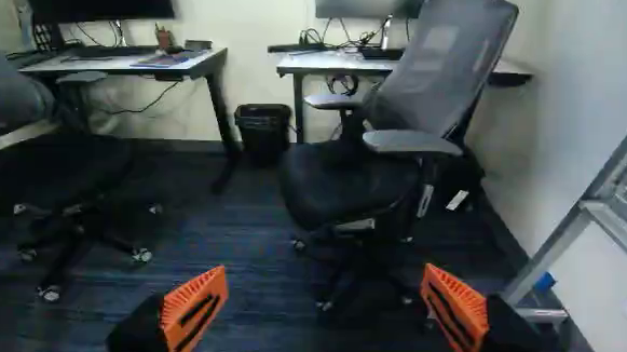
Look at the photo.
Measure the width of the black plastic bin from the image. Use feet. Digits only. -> 1.1
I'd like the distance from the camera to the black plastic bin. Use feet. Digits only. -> 5.9
